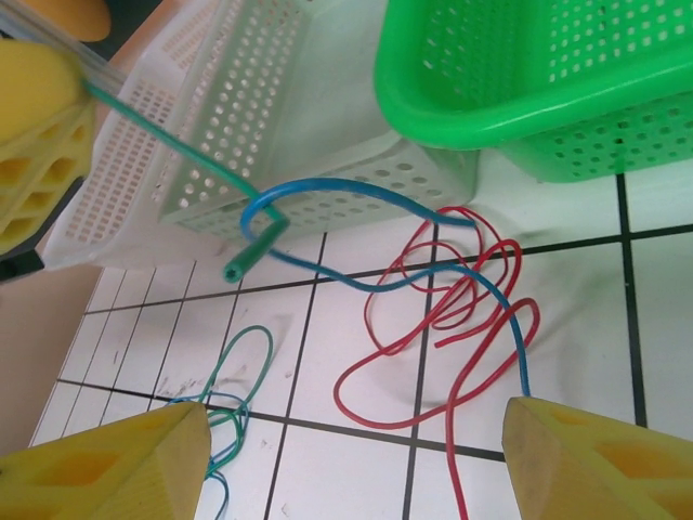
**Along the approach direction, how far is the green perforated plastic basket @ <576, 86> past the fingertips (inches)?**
Measured along the approach axis, the fingertips are short of the green perforated plastic basket @ <576, 86> by 2.7 in.

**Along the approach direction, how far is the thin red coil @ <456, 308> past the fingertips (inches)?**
In the gripper's forward direction, the gap from the tips to the thin red coil @ <456, 308> measures 5.2 in.

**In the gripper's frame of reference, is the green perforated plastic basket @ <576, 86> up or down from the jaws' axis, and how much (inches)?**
In the tool frame, the up-or-down offset from the tool line to the green perforated plastic basket @ <576, 86> is 2.5 in up.

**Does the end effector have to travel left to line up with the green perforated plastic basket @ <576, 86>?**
No

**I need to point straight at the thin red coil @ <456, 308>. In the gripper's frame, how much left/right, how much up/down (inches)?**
Aligning the claw with the thin red coil @ <456, 308> in the gripper's own frame takes 2.3 in right and 2.1 in down.

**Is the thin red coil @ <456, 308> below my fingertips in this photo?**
No.

